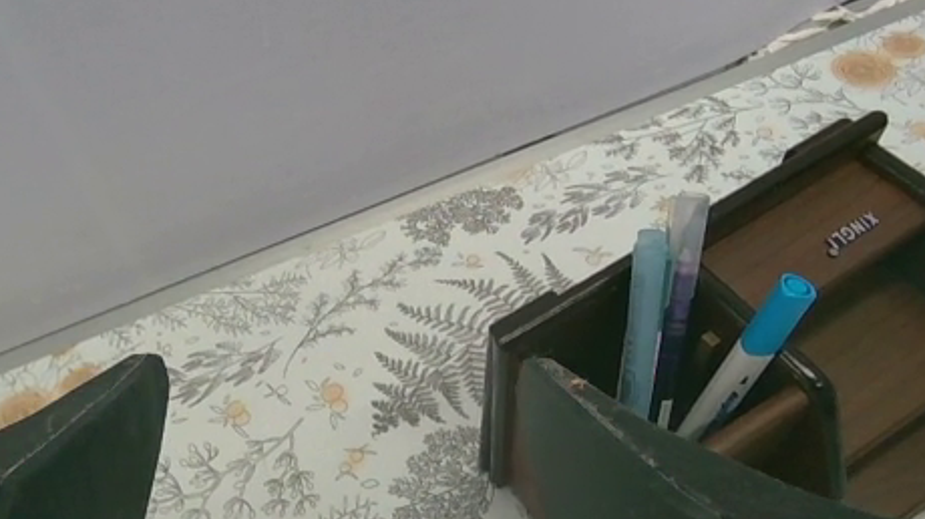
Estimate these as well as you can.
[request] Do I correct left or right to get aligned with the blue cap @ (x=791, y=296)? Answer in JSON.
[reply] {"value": "right"}
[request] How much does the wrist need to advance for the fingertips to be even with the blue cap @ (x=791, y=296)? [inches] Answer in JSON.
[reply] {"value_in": 3.1}
